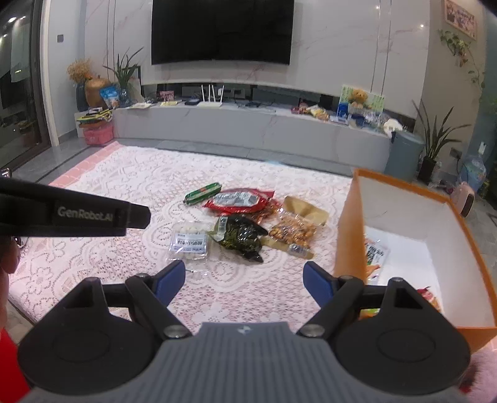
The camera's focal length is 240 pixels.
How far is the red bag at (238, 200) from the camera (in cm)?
44.4
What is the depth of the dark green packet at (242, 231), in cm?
37.7
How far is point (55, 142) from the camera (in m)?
2.018
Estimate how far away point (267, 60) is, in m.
1.520
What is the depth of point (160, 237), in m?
0.374
